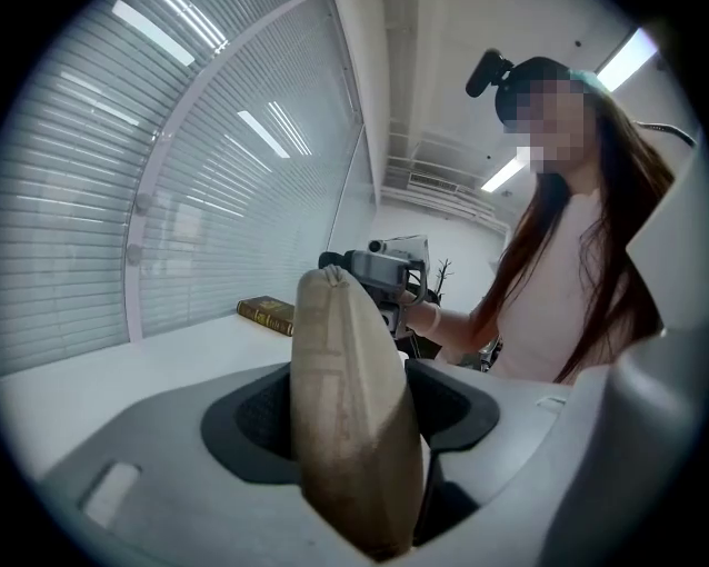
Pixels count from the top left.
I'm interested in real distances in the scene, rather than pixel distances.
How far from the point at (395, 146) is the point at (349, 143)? 2.3 metres
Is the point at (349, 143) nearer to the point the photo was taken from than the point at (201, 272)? No
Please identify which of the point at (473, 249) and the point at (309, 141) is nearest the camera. The point at (309, 141)
